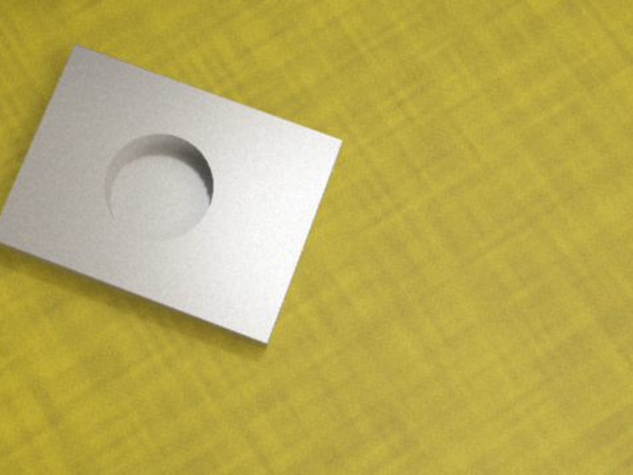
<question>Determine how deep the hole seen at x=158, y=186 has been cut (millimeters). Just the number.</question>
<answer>18</answer>
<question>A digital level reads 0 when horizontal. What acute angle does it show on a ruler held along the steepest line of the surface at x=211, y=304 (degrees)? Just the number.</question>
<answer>0</answer>
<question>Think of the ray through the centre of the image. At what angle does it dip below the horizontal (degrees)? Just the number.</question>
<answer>78</answer>
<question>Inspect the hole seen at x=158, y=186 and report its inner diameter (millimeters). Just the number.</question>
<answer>37</answer>
